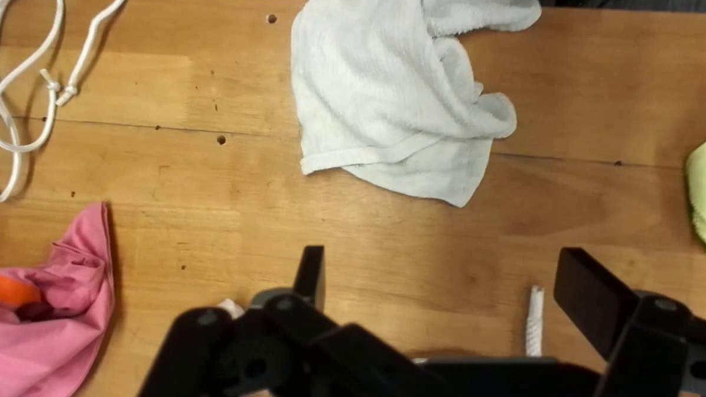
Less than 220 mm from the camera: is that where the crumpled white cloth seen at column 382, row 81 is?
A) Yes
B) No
B)
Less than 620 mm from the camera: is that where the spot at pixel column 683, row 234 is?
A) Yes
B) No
A)
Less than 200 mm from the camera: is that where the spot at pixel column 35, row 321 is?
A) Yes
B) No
B)
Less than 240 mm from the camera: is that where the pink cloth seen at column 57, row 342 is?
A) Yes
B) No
B)
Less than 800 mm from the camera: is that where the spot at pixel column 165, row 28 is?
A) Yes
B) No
A)
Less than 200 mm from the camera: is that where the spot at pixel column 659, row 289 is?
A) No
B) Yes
A)
